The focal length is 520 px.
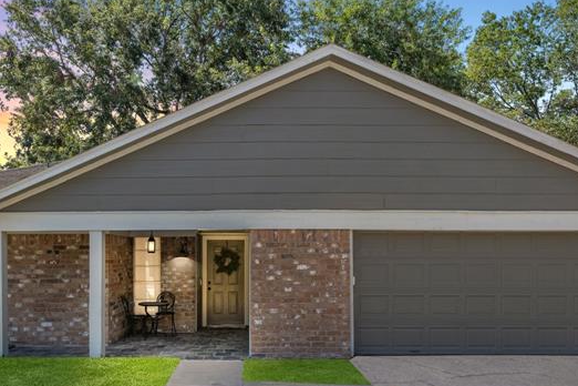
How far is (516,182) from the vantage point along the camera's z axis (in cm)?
964

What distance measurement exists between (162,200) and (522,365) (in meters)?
6.73

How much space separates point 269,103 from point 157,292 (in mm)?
5615

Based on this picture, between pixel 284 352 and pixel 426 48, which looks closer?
pixel 284 352

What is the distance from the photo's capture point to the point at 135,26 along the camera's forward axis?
82.3 feet

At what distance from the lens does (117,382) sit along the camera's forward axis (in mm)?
7319

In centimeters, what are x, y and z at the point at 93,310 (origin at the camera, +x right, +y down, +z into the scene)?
(-357, 213, 907)

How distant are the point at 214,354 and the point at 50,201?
13.5 ft

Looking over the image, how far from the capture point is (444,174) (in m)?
9.59

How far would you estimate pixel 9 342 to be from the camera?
31.3 feet

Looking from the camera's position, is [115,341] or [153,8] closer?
[115,341]

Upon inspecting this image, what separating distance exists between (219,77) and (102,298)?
17592 mm

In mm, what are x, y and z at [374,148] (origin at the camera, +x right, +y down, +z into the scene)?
(1479, -753, 9528)

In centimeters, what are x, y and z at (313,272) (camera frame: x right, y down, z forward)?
(41, 142, 919)

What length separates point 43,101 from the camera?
953 inches

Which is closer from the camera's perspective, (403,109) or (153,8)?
(403,109)

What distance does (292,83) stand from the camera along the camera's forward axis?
31.4ft

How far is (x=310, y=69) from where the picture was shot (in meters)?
9.55

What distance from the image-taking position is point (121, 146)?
906 cm

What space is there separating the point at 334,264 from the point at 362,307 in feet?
3.28

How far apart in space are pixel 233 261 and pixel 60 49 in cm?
1830

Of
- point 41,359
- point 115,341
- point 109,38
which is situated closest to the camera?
point 41,359

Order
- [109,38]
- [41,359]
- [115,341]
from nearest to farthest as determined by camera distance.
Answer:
[41,359] → [115,341] → [109,38]
